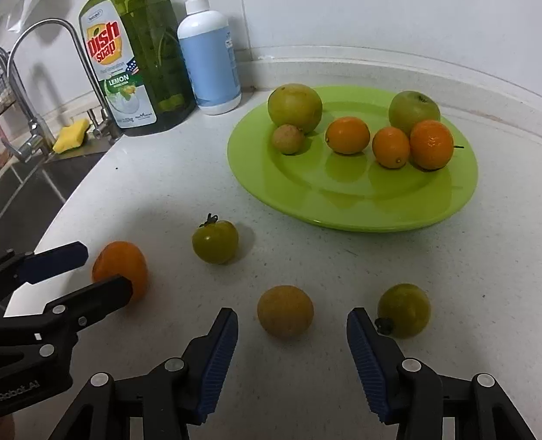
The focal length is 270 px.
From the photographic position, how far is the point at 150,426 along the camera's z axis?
1.84 inches

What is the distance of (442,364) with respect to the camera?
105 millimetres

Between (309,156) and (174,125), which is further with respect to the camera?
(174,125)

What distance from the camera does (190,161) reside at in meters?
0.255

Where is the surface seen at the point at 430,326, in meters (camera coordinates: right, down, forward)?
(0.089, 0.058, 0.121)

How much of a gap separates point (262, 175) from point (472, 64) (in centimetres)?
32.2

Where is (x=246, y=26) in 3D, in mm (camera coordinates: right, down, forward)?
(-39, -265, 294)

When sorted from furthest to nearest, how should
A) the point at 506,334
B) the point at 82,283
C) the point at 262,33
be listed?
1. the point at 262,33
2. the point at 82,283
3. the point at 506,334

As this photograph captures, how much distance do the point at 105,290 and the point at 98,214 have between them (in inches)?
5.81

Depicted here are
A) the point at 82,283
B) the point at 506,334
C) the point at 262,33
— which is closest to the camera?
the point at 506,334

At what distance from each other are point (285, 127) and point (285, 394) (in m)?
0.191

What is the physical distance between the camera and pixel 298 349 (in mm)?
127

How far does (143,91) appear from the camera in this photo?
26.6 cm

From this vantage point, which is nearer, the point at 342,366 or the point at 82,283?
the point at 342,366

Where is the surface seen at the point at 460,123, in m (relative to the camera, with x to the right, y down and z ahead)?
(0.228, -0.125, 0.252)

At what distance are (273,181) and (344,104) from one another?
15.2cm

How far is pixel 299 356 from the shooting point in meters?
0.124

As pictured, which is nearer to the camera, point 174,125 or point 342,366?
point 342,366

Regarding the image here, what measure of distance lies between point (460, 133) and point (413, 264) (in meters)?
0.158

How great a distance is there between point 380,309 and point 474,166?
0.506ft

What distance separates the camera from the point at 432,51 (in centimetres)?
24.5

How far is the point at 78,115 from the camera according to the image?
46.2cm

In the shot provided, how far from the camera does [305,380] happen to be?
116 millimetres
